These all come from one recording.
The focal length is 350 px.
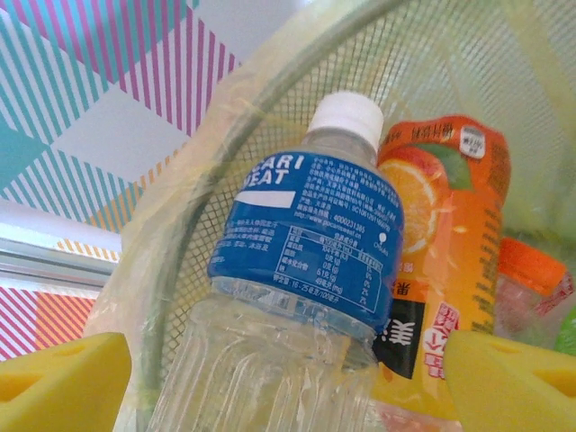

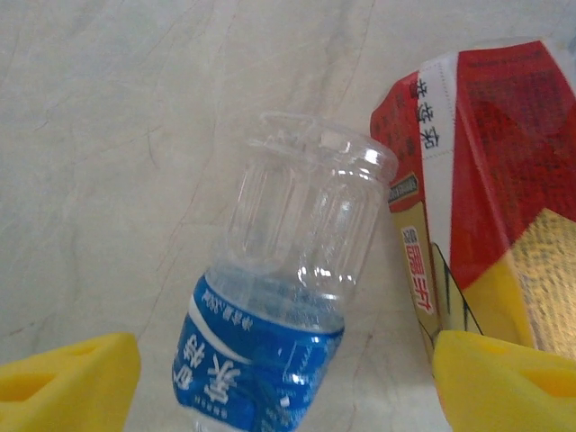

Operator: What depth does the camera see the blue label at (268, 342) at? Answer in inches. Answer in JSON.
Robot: {"value_in": 4.8}
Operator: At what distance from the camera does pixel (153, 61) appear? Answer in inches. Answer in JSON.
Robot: {"value_in": 8.0}
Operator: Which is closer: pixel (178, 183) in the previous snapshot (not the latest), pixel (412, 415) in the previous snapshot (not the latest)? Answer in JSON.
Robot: {"value": "pixel (412, 415) in the previous snapshot (not the latest)"}
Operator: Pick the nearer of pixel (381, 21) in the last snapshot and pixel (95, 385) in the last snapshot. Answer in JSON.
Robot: {"value": "pixel (95, 385) in the last snapshot"}
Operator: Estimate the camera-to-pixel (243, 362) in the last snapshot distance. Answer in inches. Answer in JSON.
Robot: {"value_in": 4.9}
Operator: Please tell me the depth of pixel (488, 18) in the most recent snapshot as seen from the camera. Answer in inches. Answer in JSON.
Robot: {"value_in": 7.1}
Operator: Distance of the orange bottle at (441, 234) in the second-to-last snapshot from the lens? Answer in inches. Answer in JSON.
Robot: {"value_in": 5.5}
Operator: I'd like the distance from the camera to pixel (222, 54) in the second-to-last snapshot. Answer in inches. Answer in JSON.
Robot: {"value_in": 11.4}
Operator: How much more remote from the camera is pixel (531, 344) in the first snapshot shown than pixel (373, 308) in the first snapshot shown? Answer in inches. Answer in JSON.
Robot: {"value_in": 2.7}
